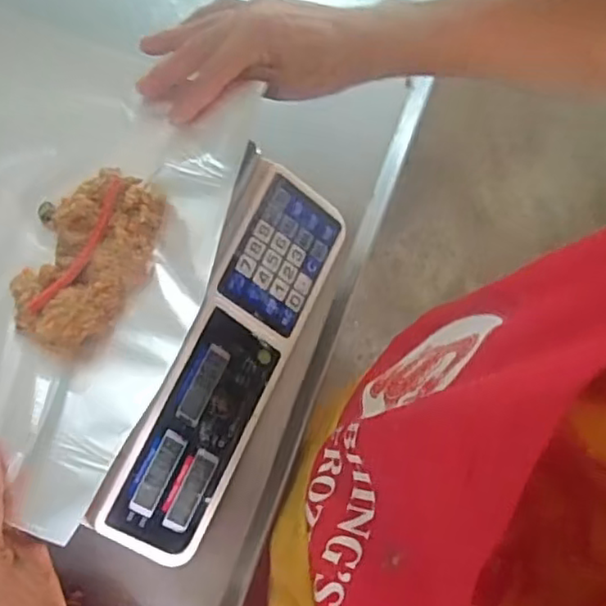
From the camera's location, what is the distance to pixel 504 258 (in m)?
1.566

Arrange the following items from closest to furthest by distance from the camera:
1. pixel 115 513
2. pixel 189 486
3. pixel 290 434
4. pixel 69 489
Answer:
pixel 69 489 → pixel 115 513 → pixel 189 486 → pixel 290 434

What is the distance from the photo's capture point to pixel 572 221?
1603 mm

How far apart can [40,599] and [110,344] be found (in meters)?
0.177

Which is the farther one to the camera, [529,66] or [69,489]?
[529,66]

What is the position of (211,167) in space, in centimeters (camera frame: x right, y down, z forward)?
(-7.0, -9.7, 46.9)

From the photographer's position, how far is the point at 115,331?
45.3cm

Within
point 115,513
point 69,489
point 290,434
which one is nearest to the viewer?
point 69,489

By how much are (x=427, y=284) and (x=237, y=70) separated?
109.9 cm

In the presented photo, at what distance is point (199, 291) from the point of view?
1.521 ft

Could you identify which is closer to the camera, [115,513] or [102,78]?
[115,513]

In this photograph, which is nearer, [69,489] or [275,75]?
[69,489]

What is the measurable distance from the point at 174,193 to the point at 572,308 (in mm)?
291

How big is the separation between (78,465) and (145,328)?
112 millimetres

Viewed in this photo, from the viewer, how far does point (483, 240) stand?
1.545m

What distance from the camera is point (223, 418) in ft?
1.617

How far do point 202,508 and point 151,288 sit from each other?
0.576 ft

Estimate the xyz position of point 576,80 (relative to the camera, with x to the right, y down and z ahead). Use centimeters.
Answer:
(16.5, -13.7, 45.2)

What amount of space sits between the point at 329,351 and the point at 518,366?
1.199 ft

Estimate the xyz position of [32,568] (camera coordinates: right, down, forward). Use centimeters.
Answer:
(-16.8, 16.6, 36.4)

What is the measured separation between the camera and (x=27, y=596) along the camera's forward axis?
0.347 metres

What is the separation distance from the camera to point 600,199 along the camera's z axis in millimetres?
1594

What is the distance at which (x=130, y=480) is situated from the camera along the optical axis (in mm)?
441
